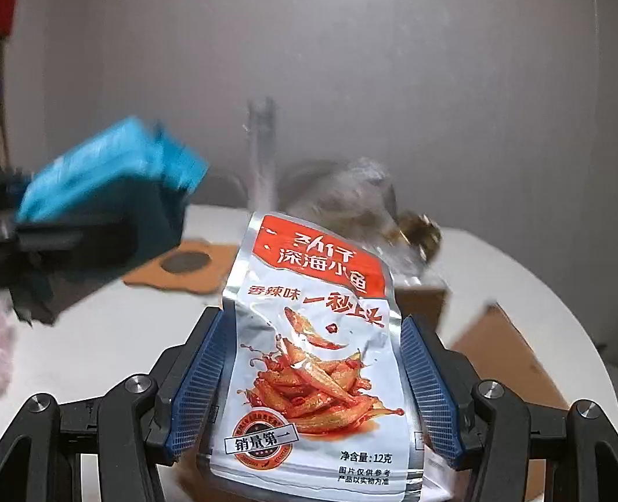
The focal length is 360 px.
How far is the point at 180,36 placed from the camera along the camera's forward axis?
3.705 feet

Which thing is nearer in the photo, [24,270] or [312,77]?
[24,270]

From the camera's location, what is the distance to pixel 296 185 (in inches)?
46.14

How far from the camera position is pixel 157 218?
10.9 centimetres

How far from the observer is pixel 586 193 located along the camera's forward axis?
3.612 feet

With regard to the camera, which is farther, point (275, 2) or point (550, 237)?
point (550, 237)

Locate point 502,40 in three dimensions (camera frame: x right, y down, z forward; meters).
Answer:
(0.681, -0.722, 0.948)

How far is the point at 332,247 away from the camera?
0.14 m

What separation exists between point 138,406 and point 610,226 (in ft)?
5.59

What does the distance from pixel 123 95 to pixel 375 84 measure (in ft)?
3.38

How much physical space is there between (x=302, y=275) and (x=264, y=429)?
0.06m

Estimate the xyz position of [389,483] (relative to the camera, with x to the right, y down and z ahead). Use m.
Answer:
(0.022, 0.065, 0.082)

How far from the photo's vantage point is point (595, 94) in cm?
93.4

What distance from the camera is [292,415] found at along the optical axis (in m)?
0.10

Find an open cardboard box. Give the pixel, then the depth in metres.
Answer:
(502, 353), 0.207 metres

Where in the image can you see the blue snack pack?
(103, 174)

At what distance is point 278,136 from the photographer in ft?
4.09

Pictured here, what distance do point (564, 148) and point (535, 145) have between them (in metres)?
0.14

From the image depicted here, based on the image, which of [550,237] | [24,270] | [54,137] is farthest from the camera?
[54,137]
